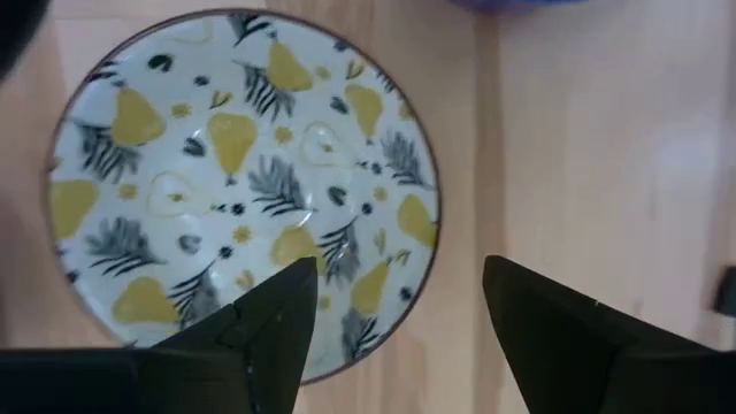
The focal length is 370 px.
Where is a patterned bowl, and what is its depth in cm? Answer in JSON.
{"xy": [243, 185], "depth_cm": 16.3}
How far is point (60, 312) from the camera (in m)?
0.173
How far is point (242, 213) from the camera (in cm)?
16.5
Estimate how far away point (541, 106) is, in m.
0.171
